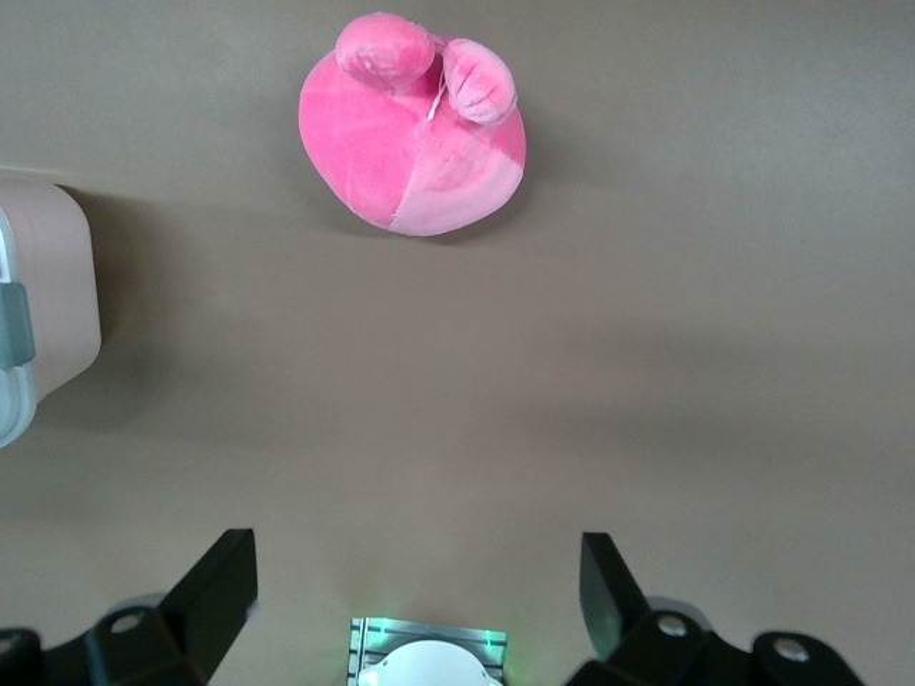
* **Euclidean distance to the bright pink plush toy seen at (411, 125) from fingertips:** 0.296 meters
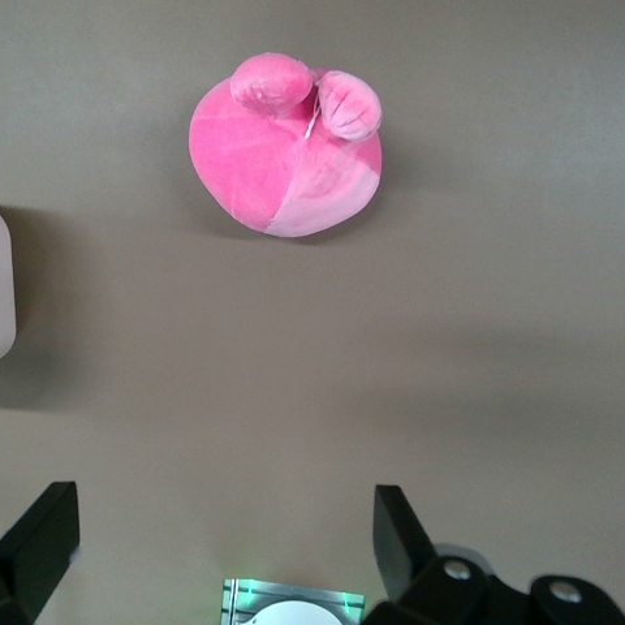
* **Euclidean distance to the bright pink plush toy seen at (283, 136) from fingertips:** 0.315 meters
